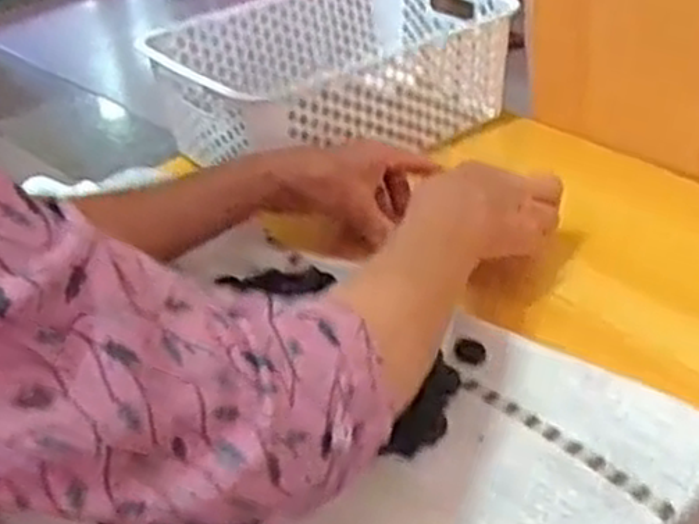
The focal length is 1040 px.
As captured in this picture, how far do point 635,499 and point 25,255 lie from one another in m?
0.355

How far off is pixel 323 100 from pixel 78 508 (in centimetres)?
48.2

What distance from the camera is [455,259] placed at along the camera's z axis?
61.3 centimetres

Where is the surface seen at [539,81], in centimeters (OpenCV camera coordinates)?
(17.7, -16.8, 95.6)

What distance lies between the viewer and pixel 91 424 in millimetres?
414

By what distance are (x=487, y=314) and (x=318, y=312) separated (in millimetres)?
252

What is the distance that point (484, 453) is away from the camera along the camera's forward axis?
62.0 cm

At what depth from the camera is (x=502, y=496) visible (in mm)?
590

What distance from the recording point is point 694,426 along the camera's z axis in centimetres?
61.5

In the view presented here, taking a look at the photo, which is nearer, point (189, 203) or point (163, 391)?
point (163, 391)

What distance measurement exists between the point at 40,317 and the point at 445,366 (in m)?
0.329

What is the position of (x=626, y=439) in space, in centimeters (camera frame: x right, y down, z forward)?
(16.6, 10.7, 61.3)

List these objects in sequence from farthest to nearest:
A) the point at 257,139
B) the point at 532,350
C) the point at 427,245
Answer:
the point at 257,139
the point at 532,350
the point at 427,245

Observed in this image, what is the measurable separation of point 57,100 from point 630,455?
1822mm

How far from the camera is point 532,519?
0.573 metres

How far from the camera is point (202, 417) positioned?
441 millimetres

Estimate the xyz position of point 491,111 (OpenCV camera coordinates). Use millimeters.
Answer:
(135, -142, 978)

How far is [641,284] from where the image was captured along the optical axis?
3.196 ft

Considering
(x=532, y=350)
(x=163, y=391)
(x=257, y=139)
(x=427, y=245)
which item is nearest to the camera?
(x=163, y=391)

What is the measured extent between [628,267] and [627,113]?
0.510ft

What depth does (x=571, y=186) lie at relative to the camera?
0.961m
